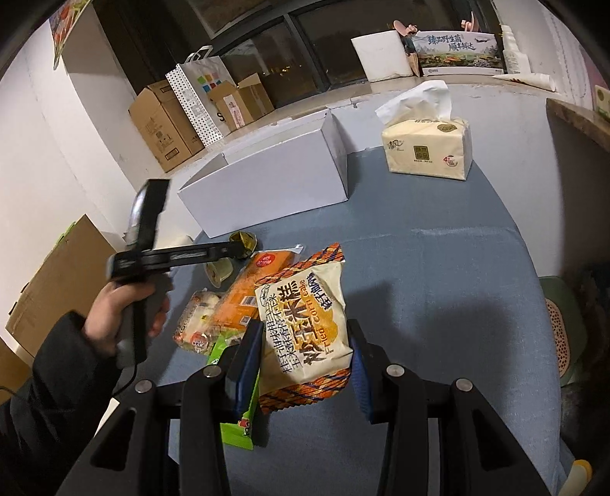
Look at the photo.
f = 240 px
<question>The spot at pixel <223, 341> — depth? Report lengths in m. Digits only.</question>
<answer>0.220</answer>
<question>Depth reading at the fried corn cake packet @ <306, 326>? Report lengths in m. Digits only.</question>
<answer>0.103</answer>
<question>The spot at pixel <269, 454> and the spot at pixel <173, 443>: which of them is farther from the lens?</question>
<answer>spot at pixel <173, 443></answer>
<question>Range to the spot at pixel <284, 338>? Report lengths in m. Digits only.</question>
<answer>0.101</answer>
<question>The spot at pixel <107, 194> or the spot at pixel <406, 372>: which one is farther away from the camera?</question>
<answer>spot at pixel <107, 194></answer>
<question>Please report the distance between the lens and the spot at pixel <335, 372>. Report lengths in m. Digits only.</question>
<answer>0.092</answer>
<question>Now find how far the fried corn cake packet @ <306, 326> is from the spot at pixel <406, 372>. Report lengths in m. Digits only.</question>
<answer>0.049</answer>
<question>Between the spot at pixel <284, 338> and the spot at pixel <107, 194>, how far is it? Report lengths in m. Digits only.</question>
<answer>1.325</answer>
